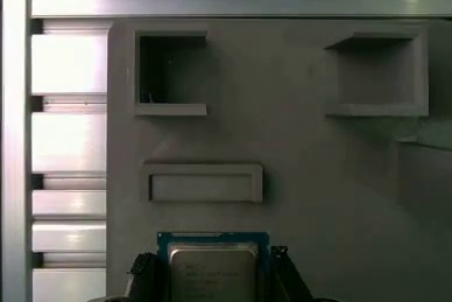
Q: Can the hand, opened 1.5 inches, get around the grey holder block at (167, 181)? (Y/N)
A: Y
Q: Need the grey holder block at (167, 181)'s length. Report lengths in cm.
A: I'd say 5.6 centimeters.
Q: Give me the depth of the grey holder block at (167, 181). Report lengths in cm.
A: Close to 22.0 centimeters.
